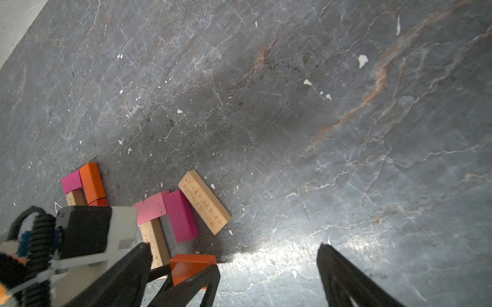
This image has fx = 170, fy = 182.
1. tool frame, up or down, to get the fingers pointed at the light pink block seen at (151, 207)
Down
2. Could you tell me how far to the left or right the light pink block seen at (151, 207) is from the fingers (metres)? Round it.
Left: 0.12 metres
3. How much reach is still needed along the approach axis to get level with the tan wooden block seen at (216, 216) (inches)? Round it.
3 inches
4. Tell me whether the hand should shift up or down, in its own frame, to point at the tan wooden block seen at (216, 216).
Down
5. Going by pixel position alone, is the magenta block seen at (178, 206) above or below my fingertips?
Above
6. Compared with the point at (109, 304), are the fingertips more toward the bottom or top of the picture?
Top
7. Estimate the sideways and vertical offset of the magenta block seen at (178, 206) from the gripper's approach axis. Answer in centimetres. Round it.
Left: 8 centimetres / down: 7 centimetres
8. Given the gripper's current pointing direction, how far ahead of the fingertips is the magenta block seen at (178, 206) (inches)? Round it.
4 inches
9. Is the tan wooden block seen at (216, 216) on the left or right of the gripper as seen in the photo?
Left
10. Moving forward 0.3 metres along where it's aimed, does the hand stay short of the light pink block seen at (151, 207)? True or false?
False
